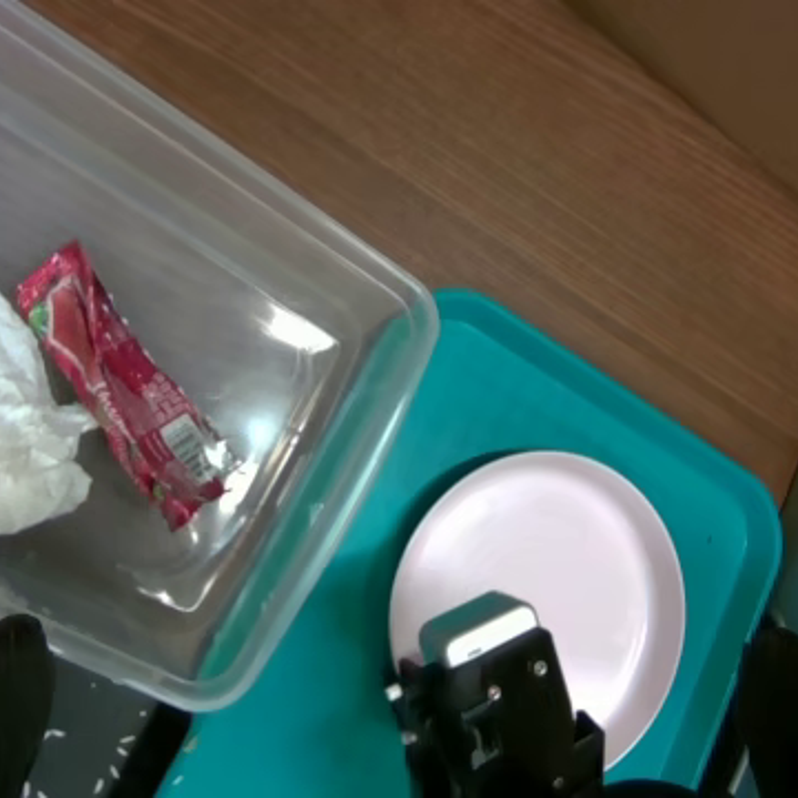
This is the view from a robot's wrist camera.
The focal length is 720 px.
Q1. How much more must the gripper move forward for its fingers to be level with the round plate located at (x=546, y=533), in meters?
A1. 0.271 meters

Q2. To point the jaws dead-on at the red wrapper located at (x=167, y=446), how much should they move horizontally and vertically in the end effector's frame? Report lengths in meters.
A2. left 0.104 meters, down 0.087 meters

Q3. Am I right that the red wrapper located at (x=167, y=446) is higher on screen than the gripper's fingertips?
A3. yes

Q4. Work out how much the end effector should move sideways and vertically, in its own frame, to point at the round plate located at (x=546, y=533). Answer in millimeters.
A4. right 84 millimeters, down 180 millimeters

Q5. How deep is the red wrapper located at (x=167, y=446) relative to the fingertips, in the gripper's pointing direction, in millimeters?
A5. 208 millimeters

